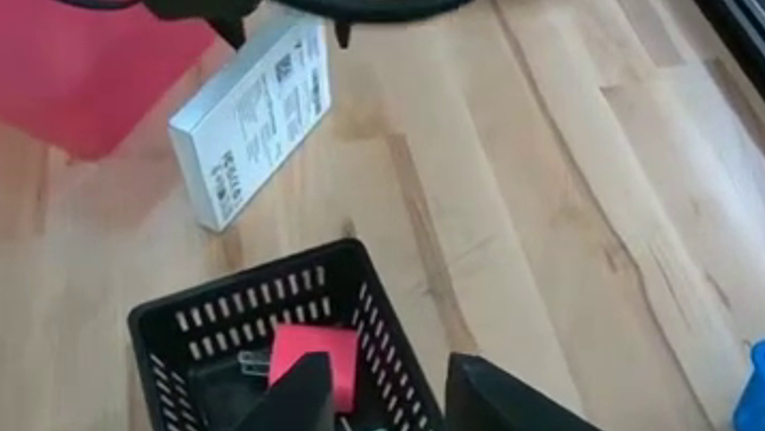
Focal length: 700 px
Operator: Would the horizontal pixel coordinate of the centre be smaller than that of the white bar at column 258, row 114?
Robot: no
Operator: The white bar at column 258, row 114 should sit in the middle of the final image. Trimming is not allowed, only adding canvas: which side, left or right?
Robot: left
